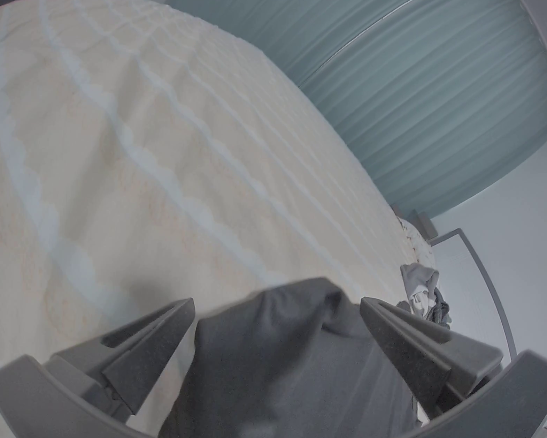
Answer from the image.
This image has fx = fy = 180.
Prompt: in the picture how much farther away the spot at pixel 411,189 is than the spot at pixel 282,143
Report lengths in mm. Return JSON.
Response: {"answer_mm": 1079}

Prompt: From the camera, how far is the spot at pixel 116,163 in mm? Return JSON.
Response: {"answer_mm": 90}

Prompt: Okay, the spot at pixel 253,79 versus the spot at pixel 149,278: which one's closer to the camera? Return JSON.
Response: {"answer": "spot at pixel 149,278"}

